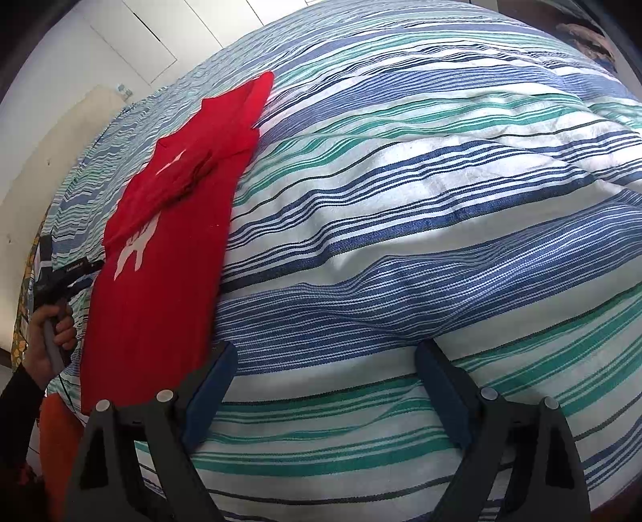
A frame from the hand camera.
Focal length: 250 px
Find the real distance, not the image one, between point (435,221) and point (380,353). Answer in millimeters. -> About 78 mm
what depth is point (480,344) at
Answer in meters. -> About 0.103 m
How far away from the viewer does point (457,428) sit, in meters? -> About 0.064 m
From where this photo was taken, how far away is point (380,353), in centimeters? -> About 12.0 cm
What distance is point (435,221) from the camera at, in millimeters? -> About 130 mm
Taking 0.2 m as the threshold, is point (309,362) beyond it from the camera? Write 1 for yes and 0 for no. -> 0
